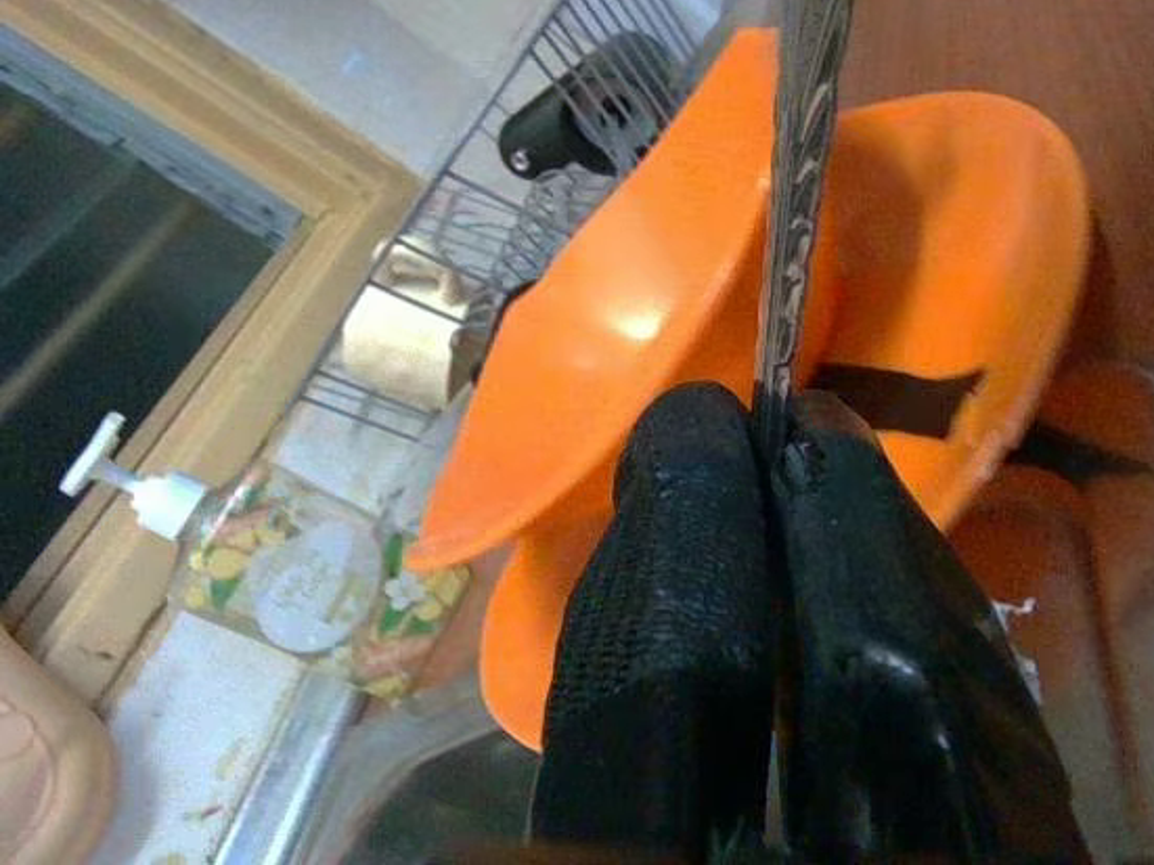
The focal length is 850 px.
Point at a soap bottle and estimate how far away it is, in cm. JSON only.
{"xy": [277, 556], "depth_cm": 39.3}
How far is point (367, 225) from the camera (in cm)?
68.9
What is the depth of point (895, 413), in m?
0.198
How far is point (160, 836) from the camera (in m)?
0.421
